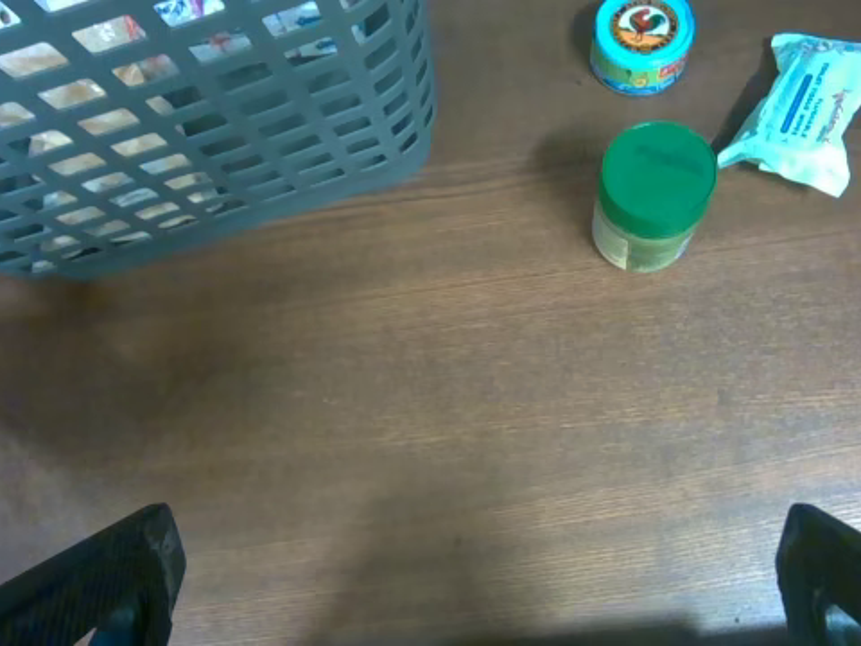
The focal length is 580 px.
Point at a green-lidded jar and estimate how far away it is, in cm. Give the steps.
Location: (657, 173)
Edges: (641, 271), (668, 122)
Size in pixels = sqrt((668 - 641)**2 + (271 - 122)**2) = 151 px
Actual size ~ 9.6 cm
Distance = focal length * actual size / size in pixels = 580 * 9.6 / 151 = 36.9 cm
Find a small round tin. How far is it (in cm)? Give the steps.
Location: (644, 27)
Edges: (592, 47), (689, 47)
Size in pixels = 689 - 592 = 97 px
Actual size ~ 6.9 cm
Distance = focal length * actual size / size in pixels = 580 * 6.9 / 97 = 41.3 cm
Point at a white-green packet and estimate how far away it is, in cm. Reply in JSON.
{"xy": [833, 70], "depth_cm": 39.8}
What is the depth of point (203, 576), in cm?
38.3
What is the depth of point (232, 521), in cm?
39.1
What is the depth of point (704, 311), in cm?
39.4
